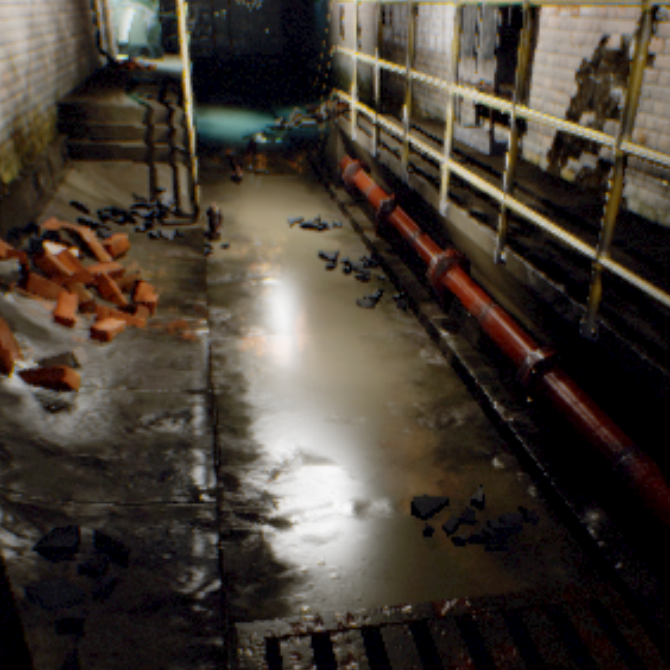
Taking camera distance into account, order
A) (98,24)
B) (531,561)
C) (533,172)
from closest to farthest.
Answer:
(531,561), (533,172), (98,24)

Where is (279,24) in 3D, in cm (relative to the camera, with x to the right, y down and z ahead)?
(-132, -822, 2407)

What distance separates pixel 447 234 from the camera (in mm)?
6225

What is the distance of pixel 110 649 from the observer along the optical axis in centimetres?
260

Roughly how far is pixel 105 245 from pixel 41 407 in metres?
2.90

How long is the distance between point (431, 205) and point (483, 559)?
3.51 m

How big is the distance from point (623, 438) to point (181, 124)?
7.84 m

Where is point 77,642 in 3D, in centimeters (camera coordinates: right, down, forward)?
(-89, 108, 261)

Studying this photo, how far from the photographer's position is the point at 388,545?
3.42m

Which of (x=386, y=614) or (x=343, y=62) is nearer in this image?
(x=386, y=614)

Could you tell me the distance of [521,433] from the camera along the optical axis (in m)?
4.24

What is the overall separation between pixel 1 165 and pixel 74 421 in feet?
10.9

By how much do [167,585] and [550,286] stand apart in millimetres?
2380

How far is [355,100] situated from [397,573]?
6913mm

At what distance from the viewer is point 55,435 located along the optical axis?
3.94 meters

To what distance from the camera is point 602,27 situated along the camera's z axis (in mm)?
6298

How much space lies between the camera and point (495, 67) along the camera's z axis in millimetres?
7864

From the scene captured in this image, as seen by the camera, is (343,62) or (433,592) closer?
(433,592)

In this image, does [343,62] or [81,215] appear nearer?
[81,215]

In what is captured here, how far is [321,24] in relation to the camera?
21.0 metres

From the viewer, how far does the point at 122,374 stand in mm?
4797

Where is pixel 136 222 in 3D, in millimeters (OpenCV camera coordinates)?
(-1873, -976, 8178)

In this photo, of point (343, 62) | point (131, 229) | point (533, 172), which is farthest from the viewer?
point (343, 62)
